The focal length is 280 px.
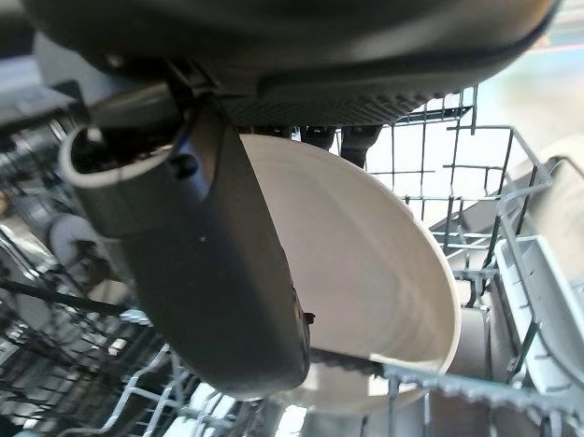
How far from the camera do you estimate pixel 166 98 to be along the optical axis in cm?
4.6

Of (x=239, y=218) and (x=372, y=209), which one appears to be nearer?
(x=239, y=218)

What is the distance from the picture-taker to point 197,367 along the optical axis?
0.078 metres

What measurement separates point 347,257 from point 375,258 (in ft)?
0.051

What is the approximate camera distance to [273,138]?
13.5cm

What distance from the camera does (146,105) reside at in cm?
4.6

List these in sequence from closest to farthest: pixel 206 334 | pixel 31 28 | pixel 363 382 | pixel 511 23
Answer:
pixel 511 23 < pixel 206 334 < pixel 31 28 < pixel 363 382

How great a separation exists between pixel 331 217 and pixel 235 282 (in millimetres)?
92

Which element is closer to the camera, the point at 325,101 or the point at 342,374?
the point at 325,101

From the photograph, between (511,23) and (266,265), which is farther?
(266,265)

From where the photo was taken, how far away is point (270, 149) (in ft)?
0.452

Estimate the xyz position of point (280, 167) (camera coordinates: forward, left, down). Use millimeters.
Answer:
(143, 6, -26)

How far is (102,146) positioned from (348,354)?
0.546 feet

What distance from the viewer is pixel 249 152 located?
14.1 centimetres

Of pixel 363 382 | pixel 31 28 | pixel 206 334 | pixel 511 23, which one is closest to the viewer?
pixel 511 23

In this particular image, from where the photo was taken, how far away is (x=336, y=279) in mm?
167

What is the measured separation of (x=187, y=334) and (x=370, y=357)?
125 mm

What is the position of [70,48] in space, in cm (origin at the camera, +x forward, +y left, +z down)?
(4.3, 3.3, -2.5)

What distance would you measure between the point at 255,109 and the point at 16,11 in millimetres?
118

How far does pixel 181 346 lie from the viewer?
0.071 m

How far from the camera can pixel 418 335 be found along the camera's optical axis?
0.493 feet

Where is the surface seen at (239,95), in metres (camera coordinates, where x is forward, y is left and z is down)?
(0.057, 0.010, -0.024)

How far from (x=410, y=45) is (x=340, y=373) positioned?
0.594ft
